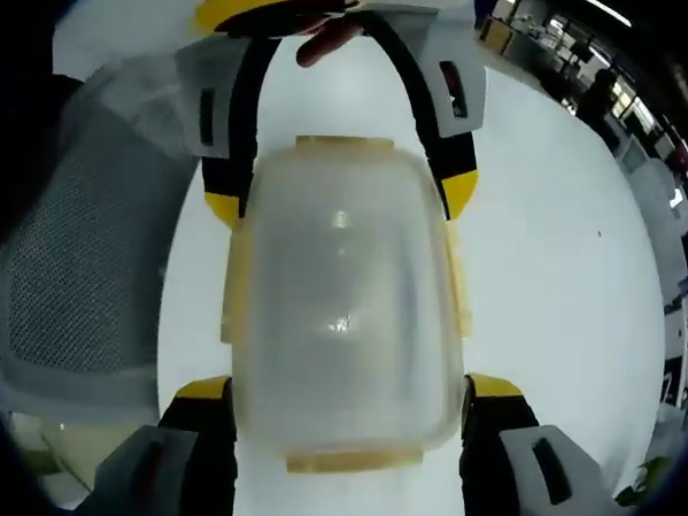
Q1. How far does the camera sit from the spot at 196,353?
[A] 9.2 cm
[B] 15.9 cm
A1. B

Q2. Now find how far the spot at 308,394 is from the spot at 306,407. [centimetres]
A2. 0.8 cm

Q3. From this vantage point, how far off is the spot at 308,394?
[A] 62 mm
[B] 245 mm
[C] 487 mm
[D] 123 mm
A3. D

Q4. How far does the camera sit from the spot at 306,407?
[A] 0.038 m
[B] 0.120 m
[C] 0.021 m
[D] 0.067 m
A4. B

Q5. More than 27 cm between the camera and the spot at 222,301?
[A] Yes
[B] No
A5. B

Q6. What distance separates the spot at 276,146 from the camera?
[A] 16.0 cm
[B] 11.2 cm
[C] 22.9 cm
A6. C

